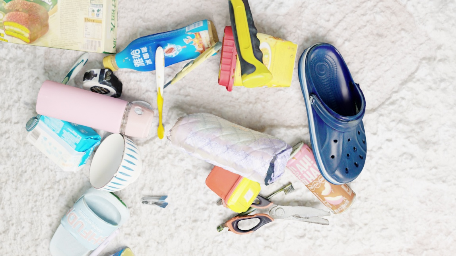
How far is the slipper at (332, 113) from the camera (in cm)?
63.2
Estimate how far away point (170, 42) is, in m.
0.646
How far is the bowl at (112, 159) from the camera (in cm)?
72.3
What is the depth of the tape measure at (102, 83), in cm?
70.4
